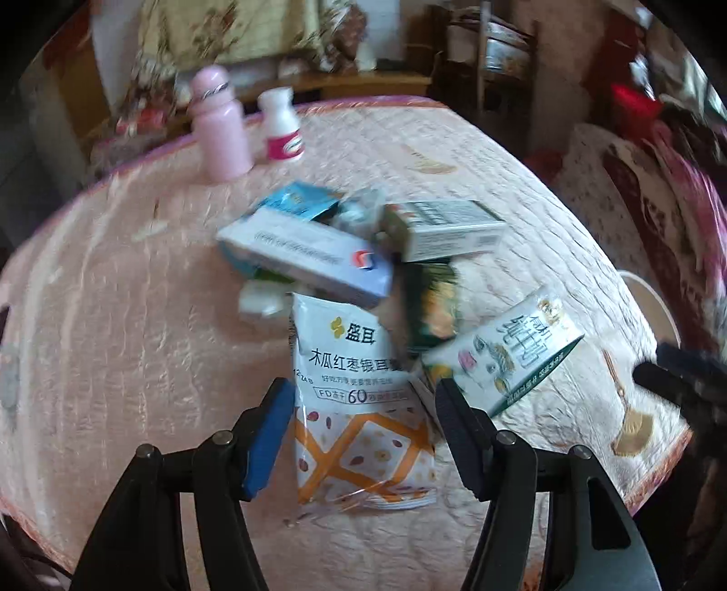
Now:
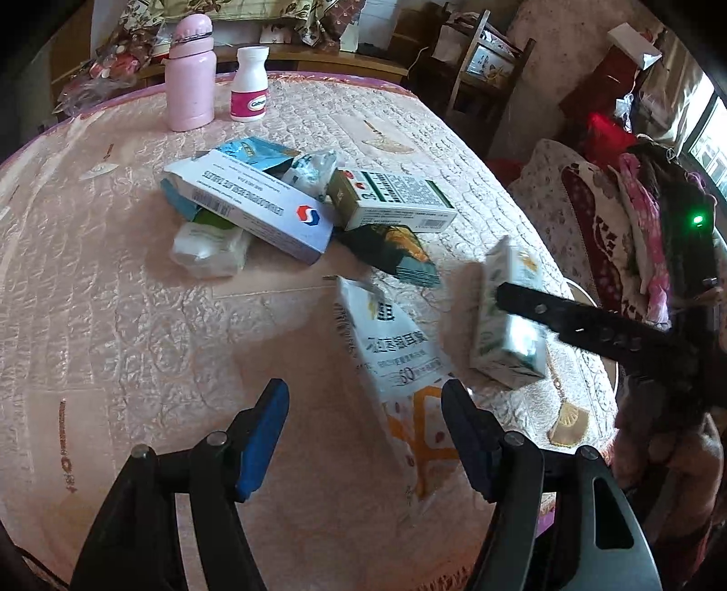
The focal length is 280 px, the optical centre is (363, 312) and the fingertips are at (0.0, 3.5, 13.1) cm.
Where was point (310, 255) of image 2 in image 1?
[371, 300]
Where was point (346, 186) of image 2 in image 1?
[397, 216]
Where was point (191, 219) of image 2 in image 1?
[252, 277]
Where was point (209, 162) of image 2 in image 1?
[259, 221]
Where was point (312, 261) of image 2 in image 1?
[374, 305]
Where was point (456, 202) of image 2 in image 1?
[506, 216]
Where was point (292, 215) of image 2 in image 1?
[349, 263]
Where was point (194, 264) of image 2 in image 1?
[261, 320]
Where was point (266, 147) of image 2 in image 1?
[312, 191]
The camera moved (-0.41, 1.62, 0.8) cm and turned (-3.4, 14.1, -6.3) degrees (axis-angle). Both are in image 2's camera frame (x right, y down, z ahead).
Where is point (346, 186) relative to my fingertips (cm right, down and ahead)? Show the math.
In image 1: (397, 216)
Lens distortion: too large to triangulate
Estimated depth ≈ 18.9 cm
Right of the camera ≈ -1.2 cm
Down from the camera ≈ -9.2 cm
From the fingertips = (right, down, depth) - fingertips = (-1.2, -9.2, 18.9) - (0.0, 3.5, 13.1) = (-1.2, -12.7, 5.8) cm
If I closed now, would that point be between the fingertips? no
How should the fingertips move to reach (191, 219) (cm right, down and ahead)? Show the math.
In image 1: (252, 277)
Lens distortion: too large to triangulate
Estimated depth ≈ 15.9 cm
Right of the camera ≈ -11.9 cm
Down from the camera ≈ -6.4 cm
From the fingertips = (right, down, depth) - fingertips = (-11.9, -6.4, 15.9) - (0.0, 3.5, 13.1) = (-11.9, -9.9, 2.8) cm
If I closed now, would that point be between the fingertips? no
